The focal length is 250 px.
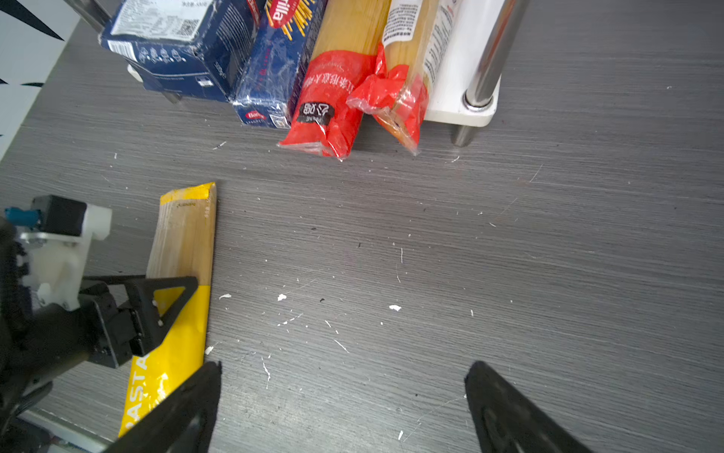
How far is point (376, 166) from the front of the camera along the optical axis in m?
0.34

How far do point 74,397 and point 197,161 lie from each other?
1.061 feet

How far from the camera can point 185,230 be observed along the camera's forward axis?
32.1 centimetres

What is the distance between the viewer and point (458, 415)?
0.25 metres

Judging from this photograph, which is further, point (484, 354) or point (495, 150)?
point (495, 150)

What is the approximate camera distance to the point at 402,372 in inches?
10.59

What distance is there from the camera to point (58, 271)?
0.703 feet

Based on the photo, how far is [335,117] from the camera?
248mm

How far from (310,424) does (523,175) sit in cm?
35.9

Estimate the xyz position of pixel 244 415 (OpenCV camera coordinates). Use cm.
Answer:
(-11.3, 19.4, 28.1)

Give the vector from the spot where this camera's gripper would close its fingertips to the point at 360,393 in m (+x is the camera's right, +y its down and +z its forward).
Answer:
(0.016, 0.114, 0.175)

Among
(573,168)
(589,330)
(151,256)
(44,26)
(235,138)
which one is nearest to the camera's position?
(589,330)

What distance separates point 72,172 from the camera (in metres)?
0.42

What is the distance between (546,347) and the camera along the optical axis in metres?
0.26

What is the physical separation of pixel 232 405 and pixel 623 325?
0.41 m

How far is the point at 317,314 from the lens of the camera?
0.30 m

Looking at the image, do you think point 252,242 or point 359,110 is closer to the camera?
point 359,110

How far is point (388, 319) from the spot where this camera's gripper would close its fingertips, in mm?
202

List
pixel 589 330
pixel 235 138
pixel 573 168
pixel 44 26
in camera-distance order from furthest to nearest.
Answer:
pixel 44 26, pixel 235 138, pixel 573 168, pixel 589 330

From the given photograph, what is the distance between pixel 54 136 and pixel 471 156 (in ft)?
2.28

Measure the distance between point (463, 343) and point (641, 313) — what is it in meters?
0.17

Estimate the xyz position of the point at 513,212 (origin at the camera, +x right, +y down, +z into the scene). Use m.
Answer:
(0.194, -0.017, 0.295)

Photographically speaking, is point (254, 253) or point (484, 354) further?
point (254, 253)

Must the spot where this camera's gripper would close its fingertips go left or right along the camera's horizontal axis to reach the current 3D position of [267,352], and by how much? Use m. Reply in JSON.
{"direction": "left", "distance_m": 0.091}

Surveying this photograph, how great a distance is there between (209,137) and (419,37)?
32.4cm

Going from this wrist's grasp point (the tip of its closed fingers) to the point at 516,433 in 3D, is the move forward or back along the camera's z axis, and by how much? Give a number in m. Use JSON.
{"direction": "back", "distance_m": 0.025}

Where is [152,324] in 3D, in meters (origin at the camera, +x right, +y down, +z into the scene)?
(-0.192, 0.089, 0.252)
